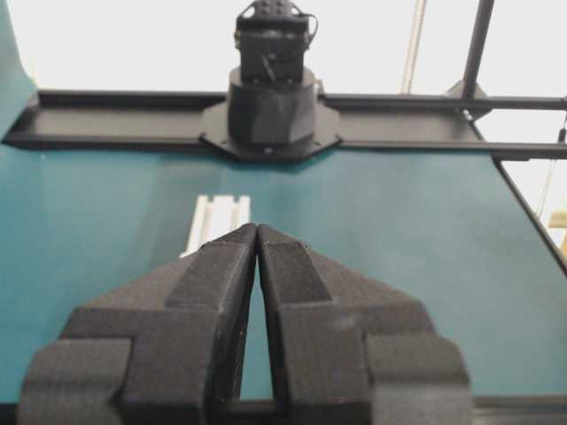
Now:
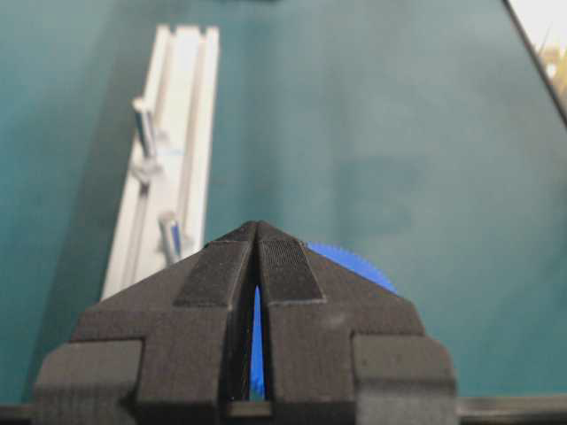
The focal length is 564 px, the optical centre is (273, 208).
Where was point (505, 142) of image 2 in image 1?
[508, 288]
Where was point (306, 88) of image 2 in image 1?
[327, 244]
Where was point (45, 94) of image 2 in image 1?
[101, 250]
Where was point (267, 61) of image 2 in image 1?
[292, 222]
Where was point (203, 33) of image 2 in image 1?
[236, 199]
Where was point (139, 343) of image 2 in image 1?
on the gripper
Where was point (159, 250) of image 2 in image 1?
hidden
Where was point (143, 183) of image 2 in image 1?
hidden
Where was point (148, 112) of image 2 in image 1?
hidden
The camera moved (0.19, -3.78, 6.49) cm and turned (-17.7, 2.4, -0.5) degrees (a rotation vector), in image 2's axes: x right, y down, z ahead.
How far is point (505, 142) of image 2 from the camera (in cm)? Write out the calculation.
Match in image 1: (508, 288)
Lens distortion: small
With the camera's turn undone = (508, 288) rotated by (17.7, -2.4, 0.5) degrees = (481, 114)
Parallax in y = 114 - 142 = -28 px
Pixels from centre = 114 - 208 = -94 px
Depth = (focal length × move down - pixels from centre × move ahead) / parallax = (564 × (-3.78) - (-94) × 6.49) / (-28) = (-2131.92 - (-610.06)) / (-28) = -1521.86 / (-28) = 54.4 cm
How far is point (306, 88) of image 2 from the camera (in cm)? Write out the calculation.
Match in image 1: (327, 244)
Lens distortion: small
With the camera's turn undone = (327, 244) rotated by (17.7, -2.4, 0.5) degrees = (305, 67)
Parallax in y = 67 - 88 = -21 px
Pixels from centre = 67 - 208 = -141 px
Depth = (focal length × move down - pixels from centre × move ahead) / parallax = (564 × (-3.78) - (-141) × 6.49) / (-21) = (-2131.92 - (-915.09)) / (-21) = -1216.83 / (-21) = 57.9 cm
